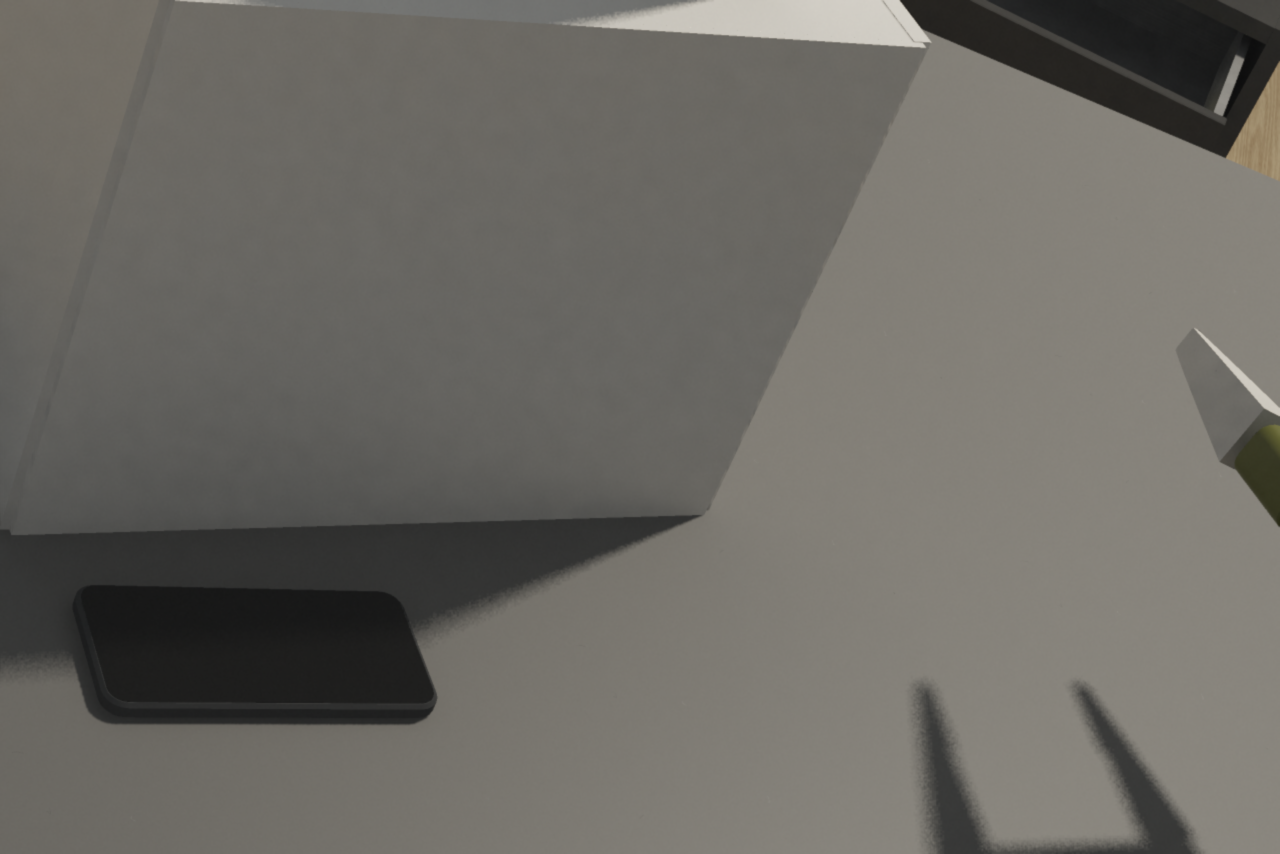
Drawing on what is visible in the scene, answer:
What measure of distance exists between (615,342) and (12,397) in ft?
0.857

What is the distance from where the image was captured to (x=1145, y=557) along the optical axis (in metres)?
1.592

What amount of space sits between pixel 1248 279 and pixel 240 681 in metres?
0.785

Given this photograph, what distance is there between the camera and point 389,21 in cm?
121.2

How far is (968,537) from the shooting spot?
1.553 m

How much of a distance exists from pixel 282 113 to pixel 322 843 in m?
0.284

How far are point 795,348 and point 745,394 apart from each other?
0.187 meters

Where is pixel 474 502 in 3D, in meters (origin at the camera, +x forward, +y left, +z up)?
(1.421, 0.074, -0.034)

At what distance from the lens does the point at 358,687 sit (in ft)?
4.290

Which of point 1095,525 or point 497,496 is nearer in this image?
point 497,496

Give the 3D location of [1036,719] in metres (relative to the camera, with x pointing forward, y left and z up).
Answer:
(1.461, -0.182, -0.134)

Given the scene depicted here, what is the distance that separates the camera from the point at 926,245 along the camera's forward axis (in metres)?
1.752

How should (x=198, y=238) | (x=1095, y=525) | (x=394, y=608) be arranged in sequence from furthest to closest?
(x=1095, y=525) > (x=394, y=608) > (x=198, y=238)

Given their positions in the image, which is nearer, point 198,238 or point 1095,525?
point 198,238

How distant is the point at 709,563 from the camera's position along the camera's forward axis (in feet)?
4.810

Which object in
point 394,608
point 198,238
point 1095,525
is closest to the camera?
point 198,238

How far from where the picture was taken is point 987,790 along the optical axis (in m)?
1.410

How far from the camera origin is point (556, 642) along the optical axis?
4.546 feet

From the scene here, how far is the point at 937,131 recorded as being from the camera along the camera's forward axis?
6.089ft

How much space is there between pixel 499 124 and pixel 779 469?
330 mm

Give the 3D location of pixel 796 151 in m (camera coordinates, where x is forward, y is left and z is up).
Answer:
(1.351, -0.066, 0.117)

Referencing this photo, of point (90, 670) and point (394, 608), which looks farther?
point (394, 608)

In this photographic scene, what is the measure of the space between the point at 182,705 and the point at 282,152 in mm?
224
